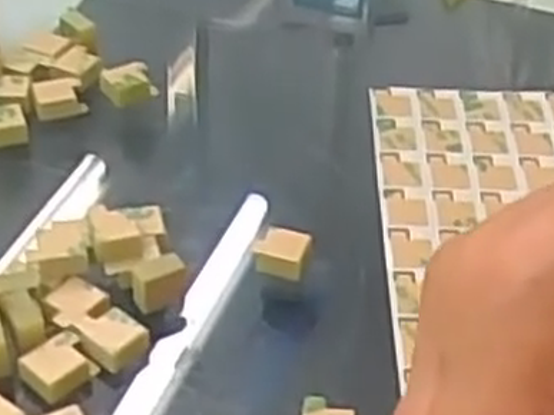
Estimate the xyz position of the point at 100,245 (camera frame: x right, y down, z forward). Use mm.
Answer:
(-38, 8, 234)

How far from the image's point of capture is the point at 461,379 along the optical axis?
147 millimetres

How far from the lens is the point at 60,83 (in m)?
0.286

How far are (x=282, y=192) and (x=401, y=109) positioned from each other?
91.4 cm

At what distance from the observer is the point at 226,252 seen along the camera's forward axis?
1165mm

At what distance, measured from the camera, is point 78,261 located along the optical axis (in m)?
0.231

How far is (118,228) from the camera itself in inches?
9.33

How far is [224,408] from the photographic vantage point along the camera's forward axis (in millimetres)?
215

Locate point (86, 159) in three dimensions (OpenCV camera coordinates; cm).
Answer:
(-21.2, -5.3, 121.3)

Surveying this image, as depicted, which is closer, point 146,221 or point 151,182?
point 146,221

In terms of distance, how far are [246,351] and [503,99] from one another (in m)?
0.114

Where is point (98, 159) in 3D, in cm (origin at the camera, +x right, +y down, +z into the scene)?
(-20.2, -5.4, 123.1)

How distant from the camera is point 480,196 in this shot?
10.50 inches

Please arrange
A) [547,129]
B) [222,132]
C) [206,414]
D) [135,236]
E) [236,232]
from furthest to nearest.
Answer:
[222,132] → [236,232] → [547,129] → [135,236] → [206,414]

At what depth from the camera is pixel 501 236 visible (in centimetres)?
15.3

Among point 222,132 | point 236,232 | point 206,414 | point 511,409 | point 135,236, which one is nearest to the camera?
point 511,409

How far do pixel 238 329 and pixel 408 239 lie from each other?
4.9cm

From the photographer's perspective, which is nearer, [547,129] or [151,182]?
[547,129]

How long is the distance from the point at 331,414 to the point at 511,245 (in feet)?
0.227

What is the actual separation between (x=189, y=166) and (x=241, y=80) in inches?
4.90

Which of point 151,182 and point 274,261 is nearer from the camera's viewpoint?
point 274,261

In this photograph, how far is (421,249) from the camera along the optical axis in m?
0.252

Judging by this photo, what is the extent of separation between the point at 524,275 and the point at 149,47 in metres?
1.120
